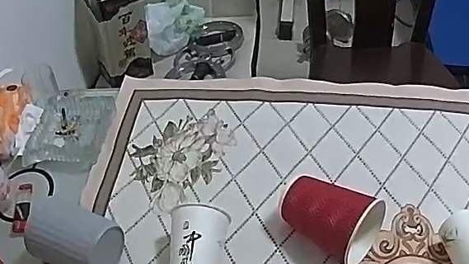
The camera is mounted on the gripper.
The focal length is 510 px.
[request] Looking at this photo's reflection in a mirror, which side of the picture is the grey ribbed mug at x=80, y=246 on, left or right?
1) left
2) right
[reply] 2)
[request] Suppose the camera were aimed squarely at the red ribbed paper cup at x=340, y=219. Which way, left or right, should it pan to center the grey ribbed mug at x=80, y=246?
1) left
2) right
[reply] 1)
